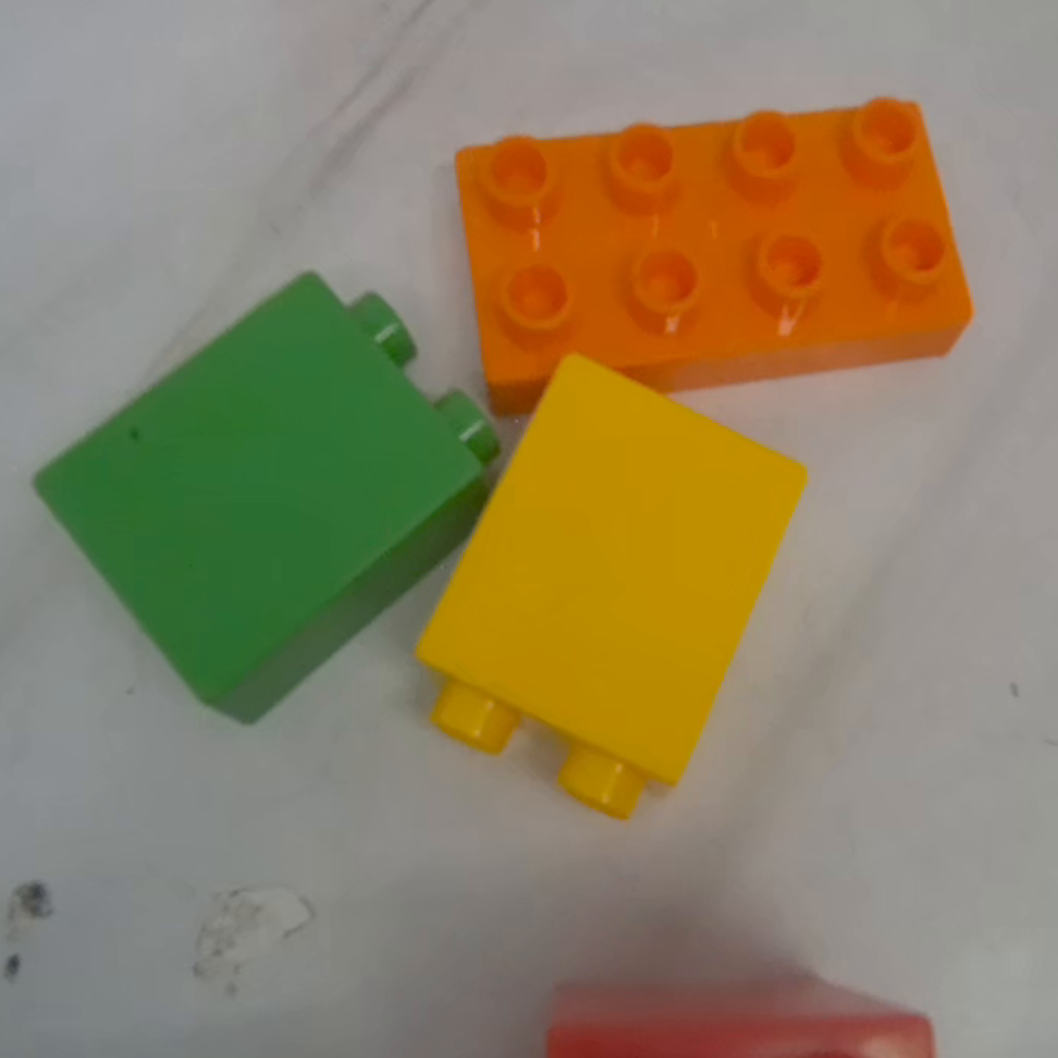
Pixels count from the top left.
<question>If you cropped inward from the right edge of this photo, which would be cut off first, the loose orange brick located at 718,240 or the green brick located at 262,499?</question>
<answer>the loose orange brick</answer>
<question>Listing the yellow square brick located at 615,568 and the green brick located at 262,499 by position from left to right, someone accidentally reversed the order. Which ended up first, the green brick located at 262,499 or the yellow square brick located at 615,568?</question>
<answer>the yellow square brick</answer>
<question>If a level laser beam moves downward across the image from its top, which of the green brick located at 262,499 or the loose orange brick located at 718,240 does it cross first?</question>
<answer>the loose orange brick</answer>
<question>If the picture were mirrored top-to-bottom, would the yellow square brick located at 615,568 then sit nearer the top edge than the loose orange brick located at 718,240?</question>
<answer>yes</answer>
